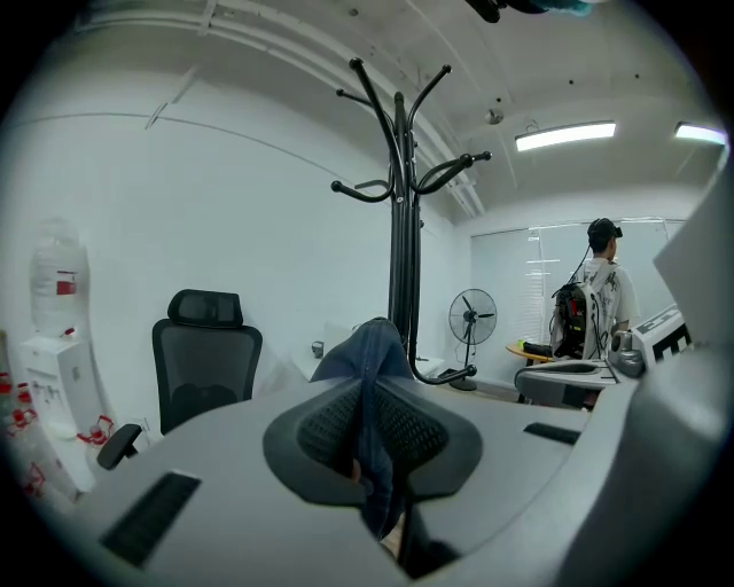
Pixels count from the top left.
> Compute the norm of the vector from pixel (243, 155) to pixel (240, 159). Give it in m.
0.045 metres.
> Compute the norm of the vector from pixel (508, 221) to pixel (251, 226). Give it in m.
3.406 metres.
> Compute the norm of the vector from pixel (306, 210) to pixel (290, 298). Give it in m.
0.636 metres.
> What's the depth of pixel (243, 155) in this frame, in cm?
81.3 centimetres.
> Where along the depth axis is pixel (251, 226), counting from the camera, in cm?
90.2 centimetres.
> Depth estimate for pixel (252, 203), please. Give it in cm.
89.5 centimetres.
